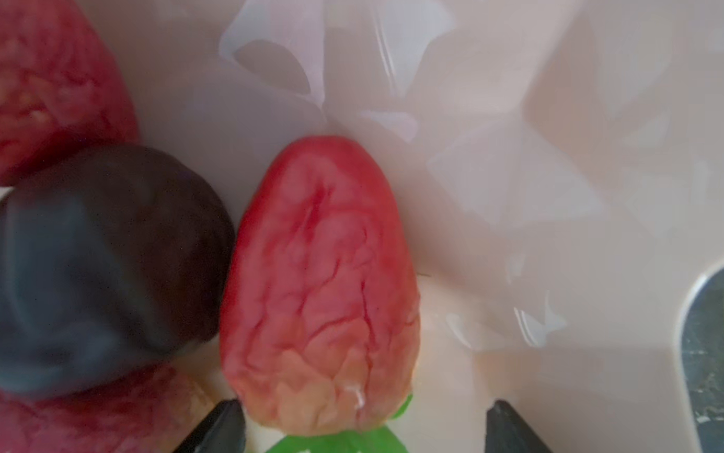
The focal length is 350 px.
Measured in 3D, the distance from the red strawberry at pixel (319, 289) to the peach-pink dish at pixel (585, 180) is 64 millimeters.
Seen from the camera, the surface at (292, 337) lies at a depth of 81 millimeters.
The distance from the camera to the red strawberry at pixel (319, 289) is 82 millimeters.
